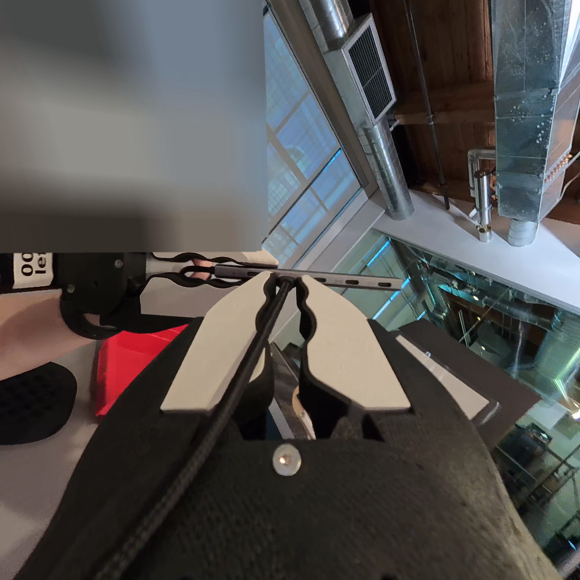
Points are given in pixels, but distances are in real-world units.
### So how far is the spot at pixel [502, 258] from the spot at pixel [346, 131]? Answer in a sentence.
The distance separating the spot at pixel [502, 258] and the spot at pixel [346, 131] is roughly 2.33 m.

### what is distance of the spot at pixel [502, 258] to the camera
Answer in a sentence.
Measured from the camera, the spot at pixel [502, 258] is 2.52 m away.

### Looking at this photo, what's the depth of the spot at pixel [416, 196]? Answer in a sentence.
The camera sees the spot at pixel [416, 196] at a depth of 3.51 m.

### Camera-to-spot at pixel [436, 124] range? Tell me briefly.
The depth of the spot at pixel [436, 124] is 2.80 m.

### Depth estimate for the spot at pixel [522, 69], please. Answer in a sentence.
Measured from the camera, the spot at pixel [522, 69] is 1.33 m away.

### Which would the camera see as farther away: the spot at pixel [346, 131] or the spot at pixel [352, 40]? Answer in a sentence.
Of the spot at pixel [346, 131] and the spot at pixel [352, 40], the more remote from the camera is the spot at pixel [346, 131].

